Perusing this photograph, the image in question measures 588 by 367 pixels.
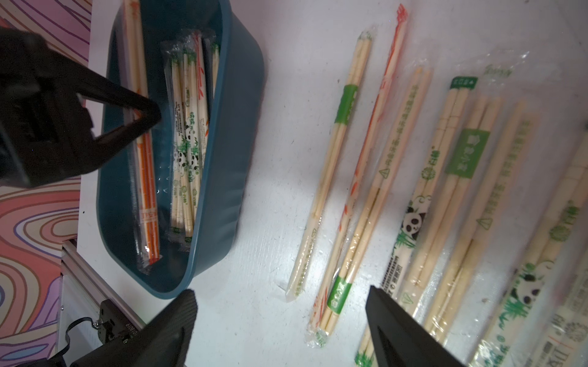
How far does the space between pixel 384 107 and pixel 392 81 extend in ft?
0.058

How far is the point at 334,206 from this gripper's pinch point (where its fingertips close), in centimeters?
8.9

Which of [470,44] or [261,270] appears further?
[261,270]

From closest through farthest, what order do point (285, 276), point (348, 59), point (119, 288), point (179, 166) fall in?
point (348, 59) → point (285, 276) → point (179, 166) → point (119, 288)

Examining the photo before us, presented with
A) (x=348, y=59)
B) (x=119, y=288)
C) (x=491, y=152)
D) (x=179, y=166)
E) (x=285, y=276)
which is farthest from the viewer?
(x=119, y=288)

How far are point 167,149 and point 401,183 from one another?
270mm

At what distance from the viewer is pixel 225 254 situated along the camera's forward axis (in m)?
0.205

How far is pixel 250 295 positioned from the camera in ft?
0.687

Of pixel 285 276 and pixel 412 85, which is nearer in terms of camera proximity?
pixel 412 85

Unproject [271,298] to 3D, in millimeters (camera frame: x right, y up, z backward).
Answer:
(-13, -103, -197)

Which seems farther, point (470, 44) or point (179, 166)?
point (179, 166)

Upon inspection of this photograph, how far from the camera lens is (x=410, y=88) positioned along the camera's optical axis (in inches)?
5.55

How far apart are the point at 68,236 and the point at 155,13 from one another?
0.505 m

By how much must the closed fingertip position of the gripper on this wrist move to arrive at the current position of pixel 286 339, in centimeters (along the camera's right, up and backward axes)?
(0.0, -8.4, -9.6)

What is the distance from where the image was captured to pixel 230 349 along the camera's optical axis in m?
0.225

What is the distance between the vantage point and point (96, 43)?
1.182 feet

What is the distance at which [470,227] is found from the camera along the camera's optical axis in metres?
0.128

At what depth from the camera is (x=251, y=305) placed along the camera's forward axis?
0.687 ft

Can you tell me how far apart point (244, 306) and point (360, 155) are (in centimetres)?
18.0

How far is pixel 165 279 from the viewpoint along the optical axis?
19.2 centimetres

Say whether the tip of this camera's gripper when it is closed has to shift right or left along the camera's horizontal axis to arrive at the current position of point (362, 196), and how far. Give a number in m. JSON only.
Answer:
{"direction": "right", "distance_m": 0.058}

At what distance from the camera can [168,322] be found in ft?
0.225

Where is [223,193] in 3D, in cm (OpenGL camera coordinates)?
(-5.1, -0.7, -17.1)

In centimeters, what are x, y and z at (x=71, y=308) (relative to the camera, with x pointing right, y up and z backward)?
(-44.4, -24.3, -42.7)

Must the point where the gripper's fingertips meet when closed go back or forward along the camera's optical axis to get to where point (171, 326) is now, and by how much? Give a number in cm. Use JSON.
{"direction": "back", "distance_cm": 2.5}

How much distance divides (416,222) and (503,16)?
0.124m

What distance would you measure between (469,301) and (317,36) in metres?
0.207
